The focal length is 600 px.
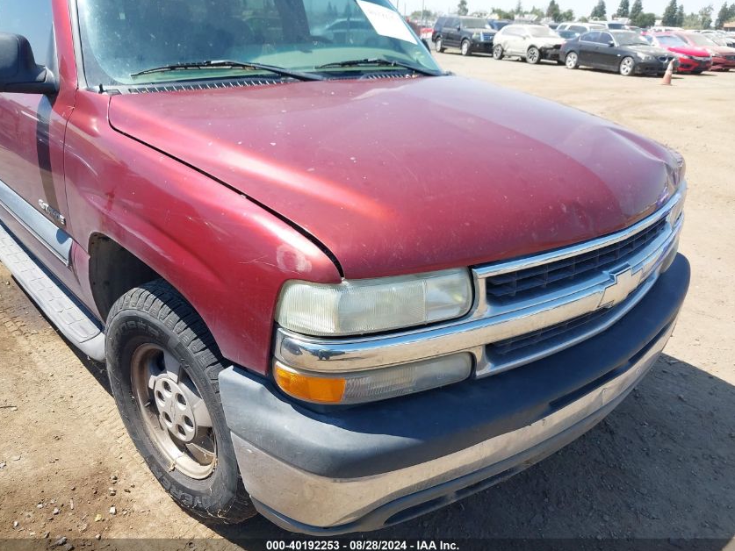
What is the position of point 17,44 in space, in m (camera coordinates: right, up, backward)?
(-1.32, 0.87, -2.25)

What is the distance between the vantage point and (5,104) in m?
2.89

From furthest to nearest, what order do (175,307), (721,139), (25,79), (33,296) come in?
(721,139) → (33,296) → (25,79) → (175,307)

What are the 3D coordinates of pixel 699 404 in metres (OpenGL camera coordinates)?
(1.70, -0.66, -3.06)

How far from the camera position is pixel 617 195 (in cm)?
192

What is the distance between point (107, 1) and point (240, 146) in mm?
1106

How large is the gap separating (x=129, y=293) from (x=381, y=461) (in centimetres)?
113

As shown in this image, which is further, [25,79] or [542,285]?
[25,79]

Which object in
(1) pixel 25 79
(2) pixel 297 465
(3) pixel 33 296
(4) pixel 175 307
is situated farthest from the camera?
(3) pixel 33 296

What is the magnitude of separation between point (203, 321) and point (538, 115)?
1534mm

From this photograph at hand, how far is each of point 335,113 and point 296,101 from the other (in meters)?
0.21

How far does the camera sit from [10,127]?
2844 millimetres

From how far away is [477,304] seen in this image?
1.60 metres

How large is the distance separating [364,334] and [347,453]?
0.97 ft

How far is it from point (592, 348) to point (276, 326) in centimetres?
105

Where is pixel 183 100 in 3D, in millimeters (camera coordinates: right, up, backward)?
(-667, 637, -2171)

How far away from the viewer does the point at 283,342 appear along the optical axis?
1.52m

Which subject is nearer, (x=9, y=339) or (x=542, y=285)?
(x=542, y=285)

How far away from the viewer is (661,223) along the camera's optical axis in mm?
2299

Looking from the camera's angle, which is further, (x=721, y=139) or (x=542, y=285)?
(x=721, y=139)

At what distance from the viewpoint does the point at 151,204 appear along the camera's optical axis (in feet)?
5.94

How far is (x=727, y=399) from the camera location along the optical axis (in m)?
3.10

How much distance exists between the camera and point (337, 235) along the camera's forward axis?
1.48 meters
